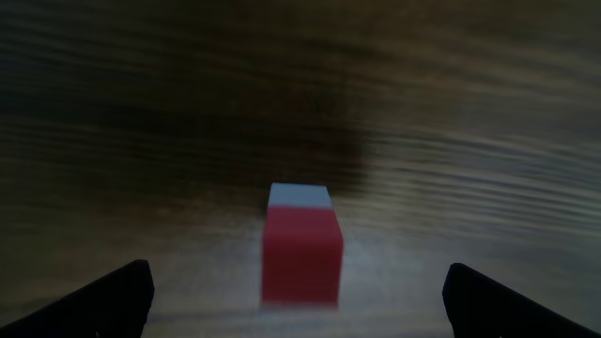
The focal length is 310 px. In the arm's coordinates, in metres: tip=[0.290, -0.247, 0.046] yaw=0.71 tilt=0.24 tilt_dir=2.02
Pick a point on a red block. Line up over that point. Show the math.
Red block: at (303, 243)
Where the gripper would land: (290, 216)
Gap right in the image ≈ 0.002 m
Gap up in the image ≈ 0.014 m, after correcting for the viewing angle (in raw pixels, the point is below the landing spot)
Image right, in the arm's axes = (cos(yaw), sin(yaw)) = (cos(0.71), sin(0.71)) = (0.758, 0.652)
Image up, in the arm's axes = (-sin(yaw), cos(yaw)) = (-0.652, 0.758)
Move = gap right × image right + gap up × image up = 0.002 × (0.758, 0.652) + 0.014 × (-0.652, 0.758) = (-0.008, 0.012) m
New position = tip + move = (0.290, -0.247) + (-0.008, 0.012) = (0.282, -0.235) m
Distance to move = √((-0.008)² + 0.012²) = 0.014 m
Lined up to begin with (within 0.02 m)? 0.014 < 0.02, so yes
